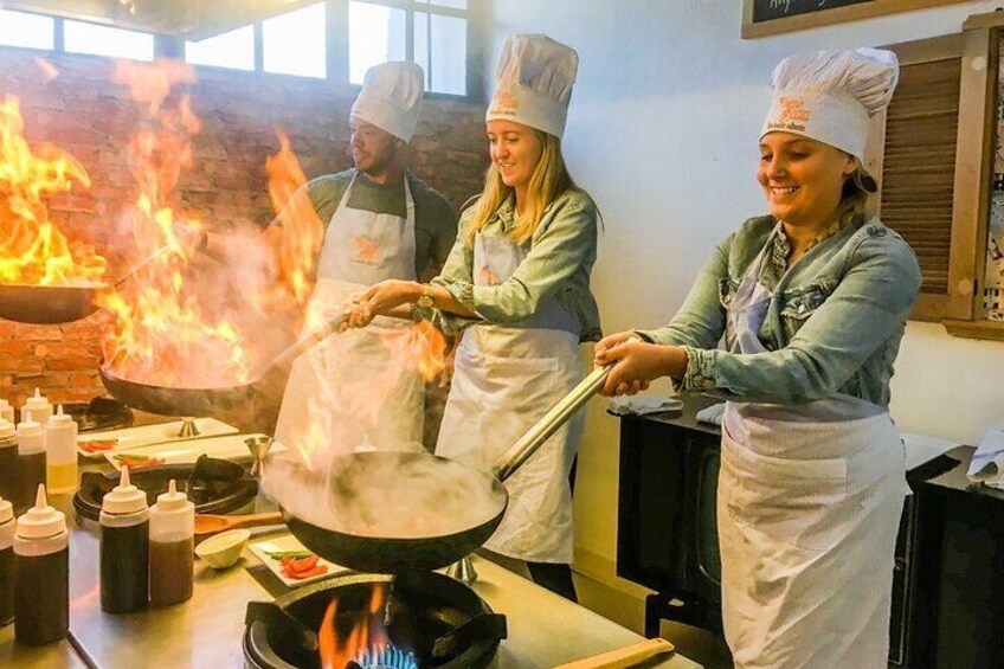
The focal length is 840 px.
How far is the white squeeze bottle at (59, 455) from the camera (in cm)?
188.0
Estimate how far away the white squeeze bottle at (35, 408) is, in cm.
205.1
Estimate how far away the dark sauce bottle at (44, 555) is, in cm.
120.2
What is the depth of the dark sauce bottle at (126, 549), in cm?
130.9
